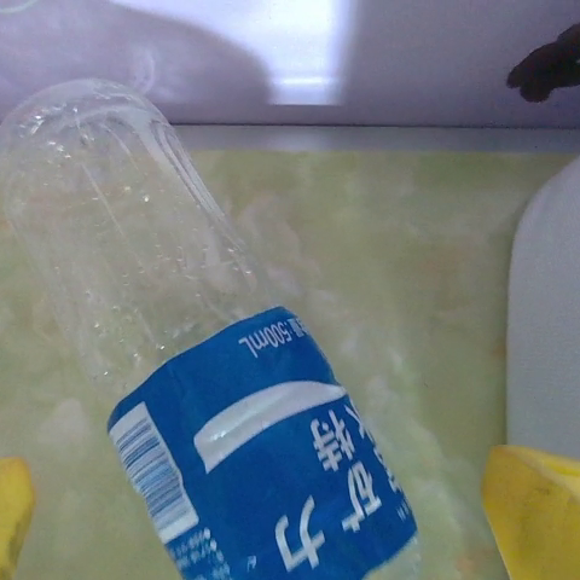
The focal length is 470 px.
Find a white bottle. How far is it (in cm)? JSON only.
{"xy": [253, 462], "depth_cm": 10.8}
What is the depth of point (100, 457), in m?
0.17
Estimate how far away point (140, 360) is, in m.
0.12
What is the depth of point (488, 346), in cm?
17.2
